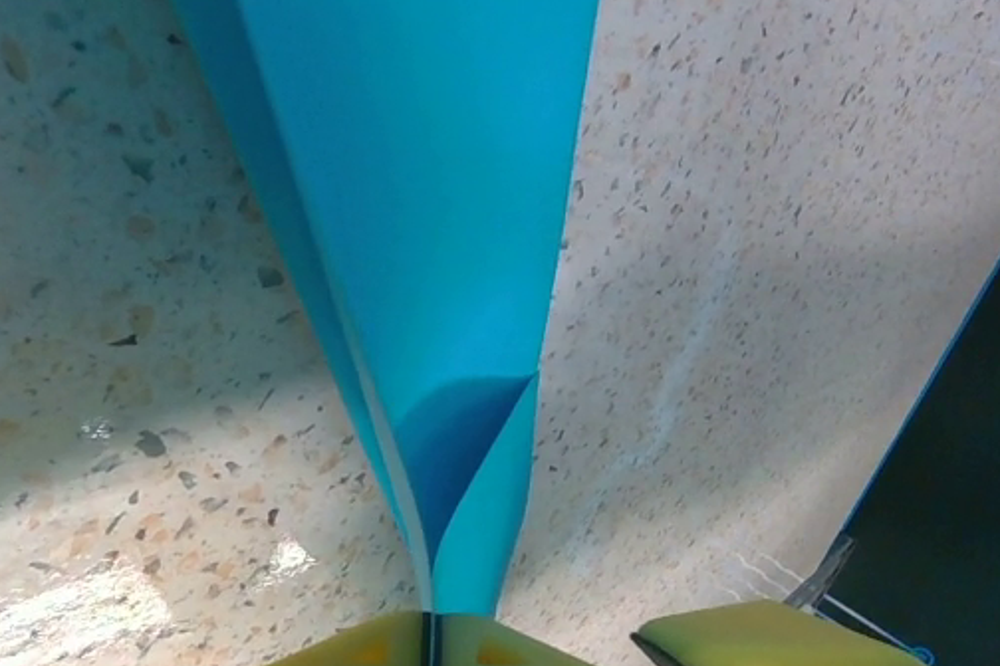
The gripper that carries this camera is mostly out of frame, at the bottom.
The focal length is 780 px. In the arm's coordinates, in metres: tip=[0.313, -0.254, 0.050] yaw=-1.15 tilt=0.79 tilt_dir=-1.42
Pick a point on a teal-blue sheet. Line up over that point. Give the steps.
Teal-blue sheet: pixel (389, 42)
Going straight down, the gripper lands at: (251, 481)
Error right in the image ≈ 0.026 m
Error up in the image ≈ 0.058 m
Image right, in the arm's axes = (cos(yaw), sin(yaw)) = (cos(-1.15), sin(-1.15)) = (0.408, -0.913)
Image up, in the arm's axes = (-sin(yaw), cos(yaw)) = (0.913, 0.408)
Move = error right × image right + error up × image up = 0.026 × (0.408, -0.913) + 0.058 × (0.913, 0.408) = (0.064, 0.000) m
New position = tip + move = (0.313, -0.254) + (0.064, 0.000) = (0.377, -0.254) m
Length of the move = √(0.064² + 0.000²) = 0.064 m
Already lined up (within 0.02 m)? 0.064 ≥ 0.02, so no
